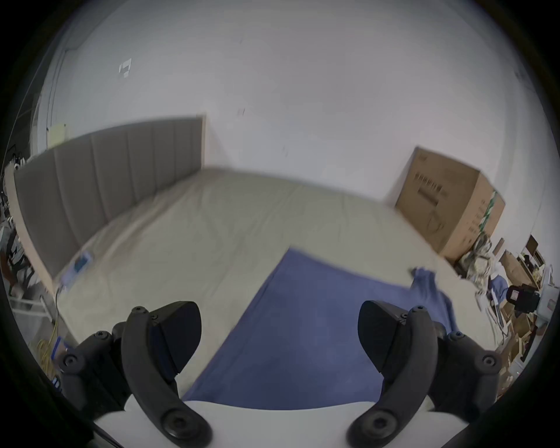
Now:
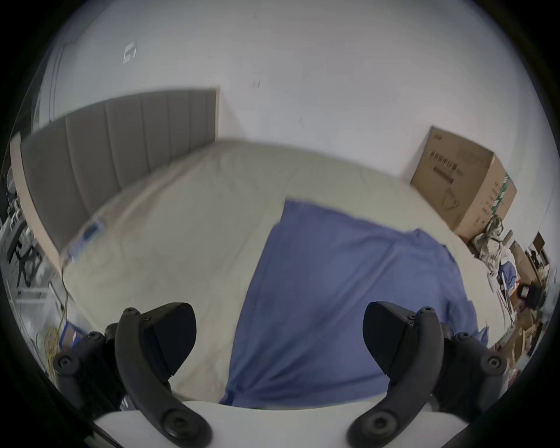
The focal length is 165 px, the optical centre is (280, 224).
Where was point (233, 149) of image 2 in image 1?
[216, 180]
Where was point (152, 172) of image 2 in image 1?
[138, 203]
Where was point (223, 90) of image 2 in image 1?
[210, 118]
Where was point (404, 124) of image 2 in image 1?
[388, 147]
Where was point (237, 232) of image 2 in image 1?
[210, 276]
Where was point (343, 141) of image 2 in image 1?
[326, 169]
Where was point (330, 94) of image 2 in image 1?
[313, 122]
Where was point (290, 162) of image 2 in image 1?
[271, 194]
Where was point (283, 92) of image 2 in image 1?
[267, 121]
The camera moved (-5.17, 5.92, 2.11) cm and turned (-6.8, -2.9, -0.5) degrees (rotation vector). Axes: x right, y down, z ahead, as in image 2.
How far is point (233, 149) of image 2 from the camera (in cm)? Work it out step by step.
Same point in image 1: (216, 180)
Lens distortion: too large to triangulate
Depth ≈ 81.9 cm
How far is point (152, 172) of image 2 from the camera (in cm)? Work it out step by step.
Same point in image 1: (138, 203)
Lens distortion: too large to triangulate
Depth ≈ 53.8 cm
